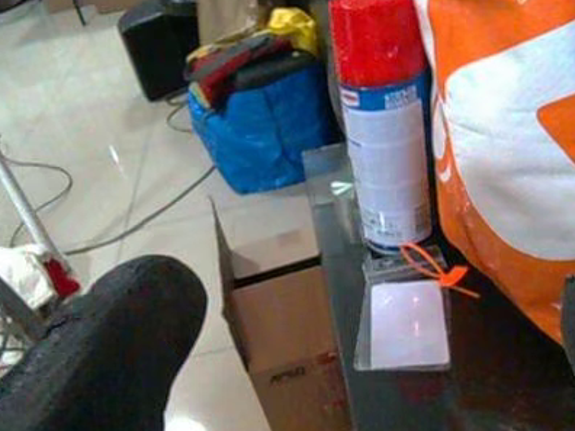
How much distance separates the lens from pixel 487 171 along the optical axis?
301mm

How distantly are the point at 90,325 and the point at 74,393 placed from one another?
0.035 feet

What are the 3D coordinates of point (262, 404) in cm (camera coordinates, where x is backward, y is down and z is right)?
(-89.3, 29.4, -3.9)

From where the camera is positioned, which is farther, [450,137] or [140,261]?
[450,137]

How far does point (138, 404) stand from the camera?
0.255 feet

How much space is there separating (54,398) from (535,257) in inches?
11.49

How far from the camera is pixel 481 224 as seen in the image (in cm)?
32.7

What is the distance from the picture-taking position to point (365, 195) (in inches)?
17.17

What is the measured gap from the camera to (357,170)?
1.403ft

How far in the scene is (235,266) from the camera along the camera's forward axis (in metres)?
1.03

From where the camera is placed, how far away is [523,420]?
32.3 cm

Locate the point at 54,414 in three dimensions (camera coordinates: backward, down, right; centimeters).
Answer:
(-6.3, 2.1, -2.5)

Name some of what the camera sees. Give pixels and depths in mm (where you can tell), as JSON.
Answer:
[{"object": "clear plastic tag", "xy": [404, 321]}, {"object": "red cap", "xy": [378, 35], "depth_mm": 359}, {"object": "small cardboard box", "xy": [286, 321], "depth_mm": 893}]

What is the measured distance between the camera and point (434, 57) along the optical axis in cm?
31.9

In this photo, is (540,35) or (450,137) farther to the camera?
(450,137)

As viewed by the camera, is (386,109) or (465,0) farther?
(386,109)

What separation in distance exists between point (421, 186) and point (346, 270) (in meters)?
0.09

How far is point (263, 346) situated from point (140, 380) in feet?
2.65
